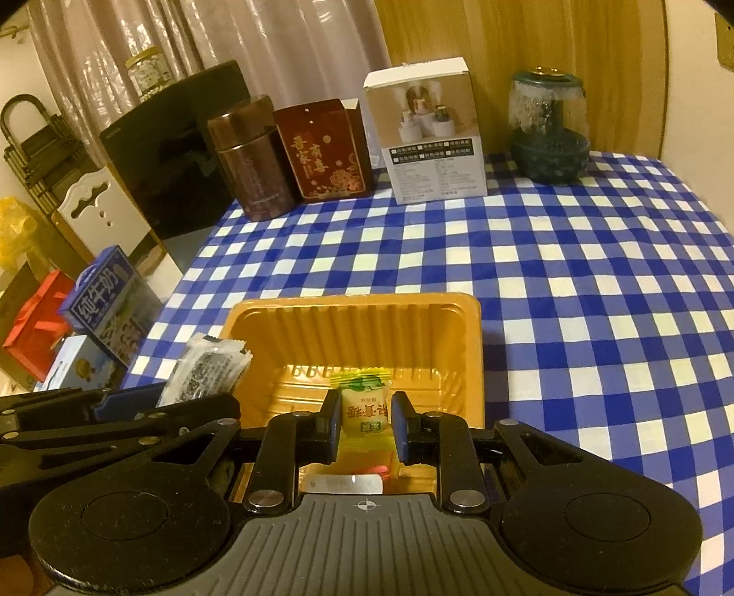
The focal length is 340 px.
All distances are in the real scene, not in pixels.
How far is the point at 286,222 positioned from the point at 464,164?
0.932 ft

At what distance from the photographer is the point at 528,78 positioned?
33.7 centimetres

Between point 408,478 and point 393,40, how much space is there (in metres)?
0.565

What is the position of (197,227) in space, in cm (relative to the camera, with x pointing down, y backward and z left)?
(-23.7, -80.6, 44.4)

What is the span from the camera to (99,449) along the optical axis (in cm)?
7.9

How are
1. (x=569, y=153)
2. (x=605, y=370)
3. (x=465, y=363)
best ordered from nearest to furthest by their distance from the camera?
(x=465, y=363), (x=605, y=370), (x=569, y=153)

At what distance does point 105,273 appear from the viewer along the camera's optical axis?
0.672 metres

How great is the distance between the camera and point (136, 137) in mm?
600

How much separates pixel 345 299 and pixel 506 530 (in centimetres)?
24.2

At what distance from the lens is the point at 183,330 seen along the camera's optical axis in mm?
402

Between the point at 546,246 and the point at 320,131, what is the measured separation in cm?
34.0

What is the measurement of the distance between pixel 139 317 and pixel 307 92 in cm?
109.8

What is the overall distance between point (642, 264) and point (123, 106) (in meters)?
2.044

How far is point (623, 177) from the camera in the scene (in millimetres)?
409

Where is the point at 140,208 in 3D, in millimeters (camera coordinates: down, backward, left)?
(-303, -772, 628)

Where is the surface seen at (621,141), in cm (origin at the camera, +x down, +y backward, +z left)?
(-32.2, -43.6, -46.7)

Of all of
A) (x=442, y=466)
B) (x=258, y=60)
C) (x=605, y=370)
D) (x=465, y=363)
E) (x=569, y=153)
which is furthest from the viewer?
(x=258, y=60)

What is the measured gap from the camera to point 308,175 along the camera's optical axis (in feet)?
1.633

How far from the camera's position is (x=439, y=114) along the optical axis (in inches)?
14.32

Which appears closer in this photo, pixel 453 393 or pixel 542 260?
pixel 453 393

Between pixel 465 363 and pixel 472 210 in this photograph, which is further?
pixel 472 210

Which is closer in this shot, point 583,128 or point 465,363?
point 465,363

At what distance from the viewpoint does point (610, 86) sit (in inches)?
14.43
